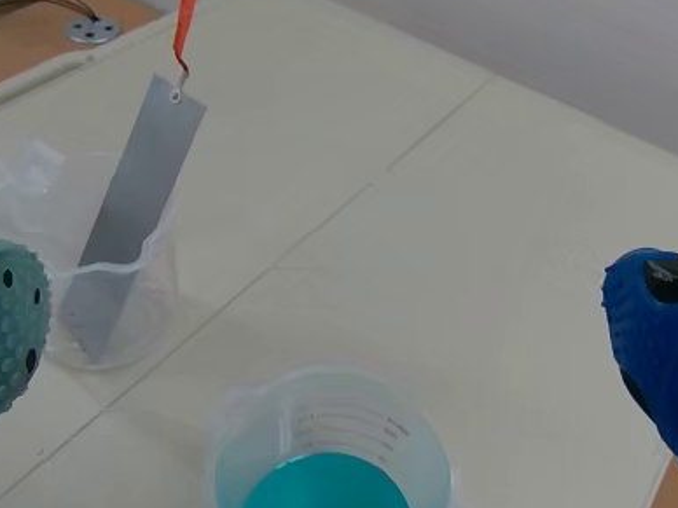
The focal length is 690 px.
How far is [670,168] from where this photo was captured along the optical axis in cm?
52.6

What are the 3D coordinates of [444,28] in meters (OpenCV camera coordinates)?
(0.119, -0.252, 0.759)

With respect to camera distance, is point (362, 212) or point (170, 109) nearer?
point (170, 109)

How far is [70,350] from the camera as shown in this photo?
0.365m

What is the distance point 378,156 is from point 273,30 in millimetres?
190

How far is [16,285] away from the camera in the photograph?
0.105 m

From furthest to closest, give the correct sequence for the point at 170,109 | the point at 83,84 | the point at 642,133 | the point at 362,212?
the point at 642,133 > the point at 83,84 > the point at 362,212 > the point at 170,109

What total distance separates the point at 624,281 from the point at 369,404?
0.635 feet

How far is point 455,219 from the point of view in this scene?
0.474m

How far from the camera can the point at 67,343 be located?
361 millimetres

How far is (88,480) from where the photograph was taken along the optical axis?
1.108 feet

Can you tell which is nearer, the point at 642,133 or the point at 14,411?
the point at 14,411

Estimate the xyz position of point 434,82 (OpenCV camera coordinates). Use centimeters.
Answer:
(8.2, -14.7, 58.3)

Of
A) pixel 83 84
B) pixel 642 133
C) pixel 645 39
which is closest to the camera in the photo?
pixel 83 84

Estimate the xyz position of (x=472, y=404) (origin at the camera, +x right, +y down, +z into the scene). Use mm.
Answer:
(75, 84, 377)

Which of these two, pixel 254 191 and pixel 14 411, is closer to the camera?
pixel 14 411

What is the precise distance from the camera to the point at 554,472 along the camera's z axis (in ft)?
1.155

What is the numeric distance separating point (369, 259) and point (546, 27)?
0.385 m

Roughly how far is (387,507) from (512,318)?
156 millimetres

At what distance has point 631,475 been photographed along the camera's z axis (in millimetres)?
353

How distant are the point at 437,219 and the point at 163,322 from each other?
19.6 centimetres

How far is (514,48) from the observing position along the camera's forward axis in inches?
28.26

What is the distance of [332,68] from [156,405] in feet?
1.105
